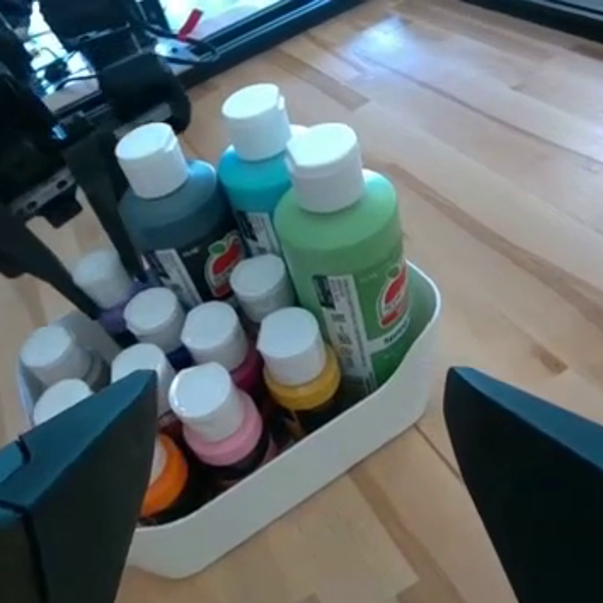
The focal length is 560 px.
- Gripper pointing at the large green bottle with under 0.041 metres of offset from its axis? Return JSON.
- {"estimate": true}
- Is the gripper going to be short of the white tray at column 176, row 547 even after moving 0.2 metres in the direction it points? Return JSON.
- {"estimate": false}
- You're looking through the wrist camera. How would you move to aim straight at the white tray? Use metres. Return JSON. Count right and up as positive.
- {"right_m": -0.050, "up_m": -0.137}
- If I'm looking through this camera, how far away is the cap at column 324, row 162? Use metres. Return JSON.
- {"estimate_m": 0.194}
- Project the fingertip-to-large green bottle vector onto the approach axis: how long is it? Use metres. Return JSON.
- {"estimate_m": 0.111}
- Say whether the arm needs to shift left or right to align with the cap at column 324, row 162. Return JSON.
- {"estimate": "right"}
